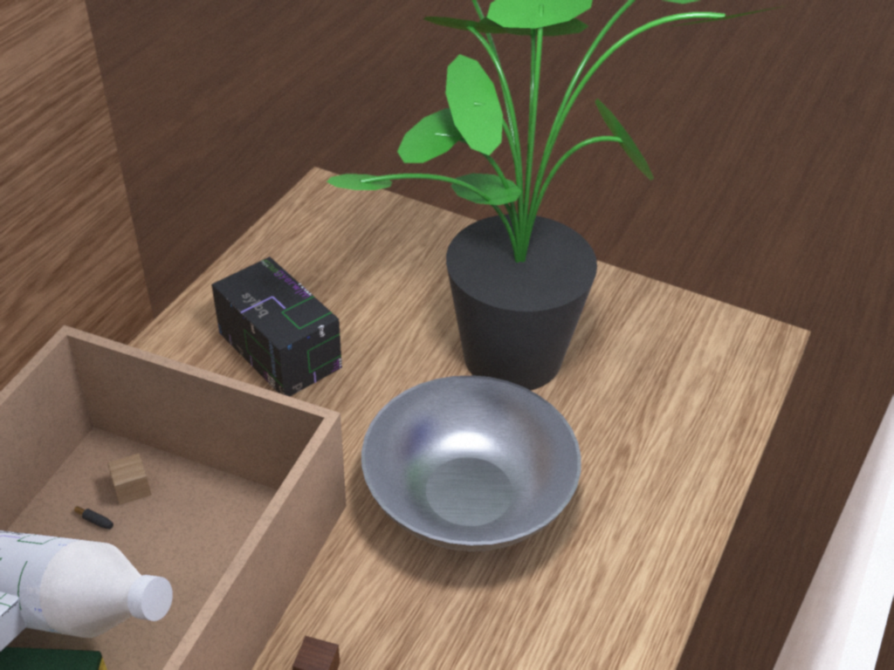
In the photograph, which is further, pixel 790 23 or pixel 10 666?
pixel 790 23

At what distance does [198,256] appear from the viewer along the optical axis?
8.746 feet

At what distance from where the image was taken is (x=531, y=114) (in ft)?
3.10

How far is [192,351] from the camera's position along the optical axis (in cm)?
110.2

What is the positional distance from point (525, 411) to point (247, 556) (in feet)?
1.04

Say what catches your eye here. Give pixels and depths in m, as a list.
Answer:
- box (278, 326): 1.033 m
- bowl (471, 462): 1.002 m

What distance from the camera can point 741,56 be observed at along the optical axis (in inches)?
134.13

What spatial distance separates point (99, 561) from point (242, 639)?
0.387 ft

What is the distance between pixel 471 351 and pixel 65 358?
363 mm

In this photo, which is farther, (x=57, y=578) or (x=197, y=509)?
(x=197, y=509)

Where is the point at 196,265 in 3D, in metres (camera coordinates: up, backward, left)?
(0.164, -2.640, 0.591)

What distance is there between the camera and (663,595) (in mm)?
911

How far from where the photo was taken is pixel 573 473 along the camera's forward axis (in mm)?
943

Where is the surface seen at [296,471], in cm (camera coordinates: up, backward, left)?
(-10.3, -84.2, 11.4)

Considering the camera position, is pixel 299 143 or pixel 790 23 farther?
pixel 790 23

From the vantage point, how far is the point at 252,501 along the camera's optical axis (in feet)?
3.17

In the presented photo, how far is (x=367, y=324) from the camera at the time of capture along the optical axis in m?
1.14

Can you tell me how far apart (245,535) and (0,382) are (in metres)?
0.66
